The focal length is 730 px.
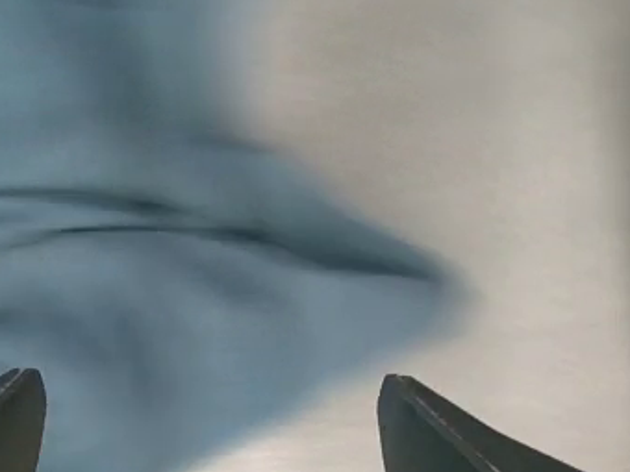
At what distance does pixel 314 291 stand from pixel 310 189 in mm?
40

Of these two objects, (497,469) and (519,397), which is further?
(519,397)

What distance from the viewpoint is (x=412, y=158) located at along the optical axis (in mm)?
289

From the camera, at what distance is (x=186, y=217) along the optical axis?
29.0 cm

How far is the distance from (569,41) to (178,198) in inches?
6.19

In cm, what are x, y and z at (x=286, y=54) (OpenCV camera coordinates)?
(-1.2, -6.9, 28.8)

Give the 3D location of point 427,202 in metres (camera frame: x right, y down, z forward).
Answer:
(0.042, -0.012, 0.290)

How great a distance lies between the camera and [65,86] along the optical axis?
286 millimetres

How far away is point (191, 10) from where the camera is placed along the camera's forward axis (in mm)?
287

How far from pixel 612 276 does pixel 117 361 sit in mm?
197

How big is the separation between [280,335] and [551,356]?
106 millimetres

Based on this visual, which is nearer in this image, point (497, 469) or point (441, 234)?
point (497, 469)

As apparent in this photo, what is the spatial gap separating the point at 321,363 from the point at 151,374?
7.1cm

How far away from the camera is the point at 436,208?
290 millimetres

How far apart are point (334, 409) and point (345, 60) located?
0.452 feet

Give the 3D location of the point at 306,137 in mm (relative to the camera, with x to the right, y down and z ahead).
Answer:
(-4, -38, 289)

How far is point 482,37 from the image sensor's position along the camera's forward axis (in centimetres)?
28.7

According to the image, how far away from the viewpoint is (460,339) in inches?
11.52

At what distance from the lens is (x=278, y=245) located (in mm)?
290

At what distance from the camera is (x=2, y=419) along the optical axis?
0.117m
